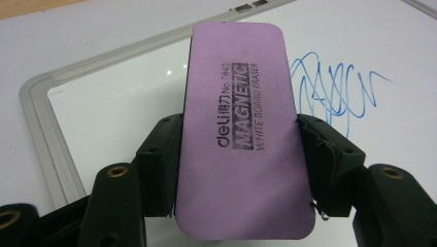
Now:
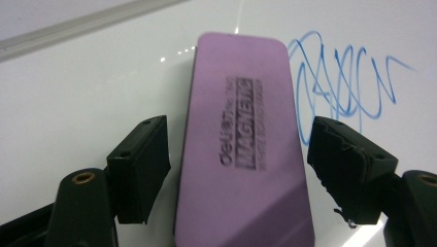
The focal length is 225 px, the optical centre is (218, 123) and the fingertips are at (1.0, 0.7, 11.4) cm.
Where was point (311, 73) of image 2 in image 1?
[310, 84]
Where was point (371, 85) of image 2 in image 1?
[357, 93]
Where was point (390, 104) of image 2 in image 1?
[371, 107]
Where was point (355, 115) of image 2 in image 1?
[344, 115]
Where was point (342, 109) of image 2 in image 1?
[334, 111]
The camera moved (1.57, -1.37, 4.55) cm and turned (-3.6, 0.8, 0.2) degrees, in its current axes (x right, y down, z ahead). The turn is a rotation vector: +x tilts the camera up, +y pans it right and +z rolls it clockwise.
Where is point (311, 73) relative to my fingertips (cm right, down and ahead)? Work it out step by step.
Match in image 1: (310, 84)
Lens distortion: small
Without the rotation = (310, 84) rotated by (3.6, -0.8, -0.2) degrees = (307, 69)
Disparity in x = 307 - 311 = -4 px, too small to triangulate
Depth ~ 15.7 cm
Right of the camera = (x - centre x) * depth / focal length = (311 - 218) * 15.7 / 225 = 6.5 cm
Down from the camera = (y - centre y) * depth / focal length = (73 - 123) * 15.7 / 225 = -3.5 cm
From the fingertips = (right, down, depth) - fingertips = (6.5, -3.5, 15.7) - (1.0, 0.7, 11.4) = (5.5, -4.2, 4.3) cm
Between the fingers? no
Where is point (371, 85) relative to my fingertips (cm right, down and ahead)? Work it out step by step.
Match in image 1: (357, 93)
Lens distortion: small
Without the rotation = (357, 93) rotated by (3.6, -0.8, -0.2) degrees = (354, 78)
Disparity in x = 354 - 371 = -17 px
Pixels from centre = 354 - 218 = 136 px
Depth = (focal length * move right - pixels from centre * move ahead) / disparity = (225 * 1.57 - 136 * 4.55) / (-17) = (353.25 - 618.8) / (-17) = -265.55 / (-17) = 15.6 cm
Right of the camera = (x - centre x) * depth / focal length = (371 - 218) * 15.6 / 225 = 10.6 cm
Down from the camera = (y - centre y) * depth / focal length = (85 - 123) * 15.6 / 225 = -2.6 cm
From the fingertips = (right, down, depth) - fingertips = (10.6, -2.6, 15.6) - (1.0, 0.7, 11.4) = (9.6, -3.3, 4.2) cm
Between the fingers? no
